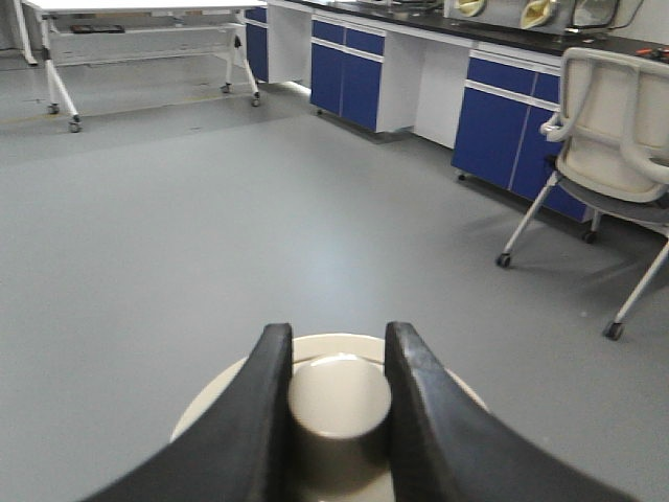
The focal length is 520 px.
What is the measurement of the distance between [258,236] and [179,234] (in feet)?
1.10

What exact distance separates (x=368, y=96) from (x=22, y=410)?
255.6 centimetres

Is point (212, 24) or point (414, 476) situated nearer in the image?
point (414, 476)

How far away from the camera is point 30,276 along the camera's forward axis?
1879 mm

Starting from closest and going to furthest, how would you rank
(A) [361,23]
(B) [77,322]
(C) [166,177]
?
(B) [77,322] < (C) [166,177] < (A) [361,23]

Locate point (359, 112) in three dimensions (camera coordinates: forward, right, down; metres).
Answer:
(3.392, 0.170, -0.800)

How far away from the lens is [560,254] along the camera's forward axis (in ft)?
7.23

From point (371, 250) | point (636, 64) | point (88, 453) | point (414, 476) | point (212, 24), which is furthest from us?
point (212, 24)

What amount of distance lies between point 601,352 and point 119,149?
267.7 cm

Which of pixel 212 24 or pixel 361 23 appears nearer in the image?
pixel 361 23

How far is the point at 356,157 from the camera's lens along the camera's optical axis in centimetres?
312.9

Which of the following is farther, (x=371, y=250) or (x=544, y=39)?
(x=544, y=39)

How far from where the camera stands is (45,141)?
309.9cm

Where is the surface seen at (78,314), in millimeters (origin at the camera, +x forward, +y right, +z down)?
(1700, -831, 263)

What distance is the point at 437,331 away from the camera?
1710 mm

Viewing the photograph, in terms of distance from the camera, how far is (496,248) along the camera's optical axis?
2.22 meters

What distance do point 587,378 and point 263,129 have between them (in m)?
2.59

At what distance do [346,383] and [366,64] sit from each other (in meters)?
3.29

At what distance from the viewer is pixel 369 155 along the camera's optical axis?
3175mm

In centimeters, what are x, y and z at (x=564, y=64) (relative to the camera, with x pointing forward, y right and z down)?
(168.5, 75.2, -55.1)

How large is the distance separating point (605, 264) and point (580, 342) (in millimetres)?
603

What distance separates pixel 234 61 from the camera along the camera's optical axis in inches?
165.42

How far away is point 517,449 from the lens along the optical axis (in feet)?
0.24
